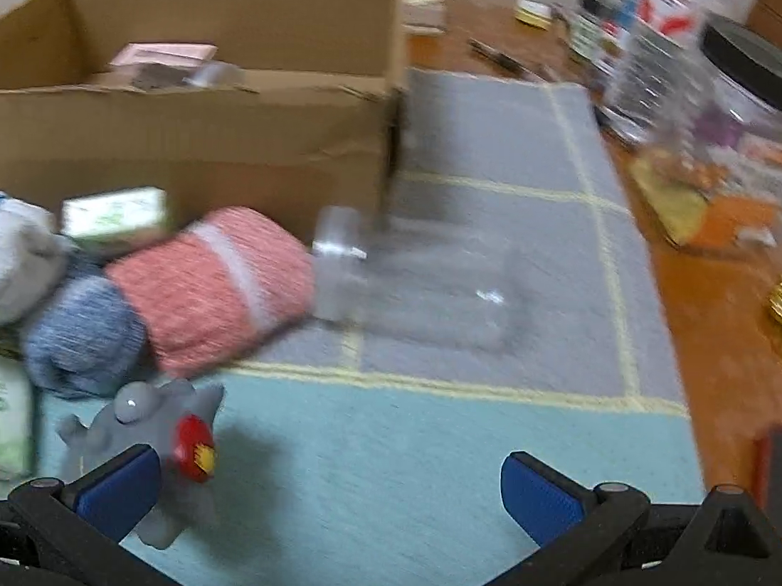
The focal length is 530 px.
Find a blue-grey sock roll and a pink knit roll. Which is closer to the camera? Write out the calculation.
Blue-grey sock roll: pixel (84, 341), depth: about 20.6 cm
Pink knit roll: pixel (230, 281), depth: about 23.0 cm
Compare the depths: 20.6 < 23.0
Answer: blue-grey sock roll
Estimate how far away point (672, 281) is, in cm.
28.7
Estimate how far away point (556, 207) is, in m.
0.317
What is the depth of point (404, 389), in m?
0.239
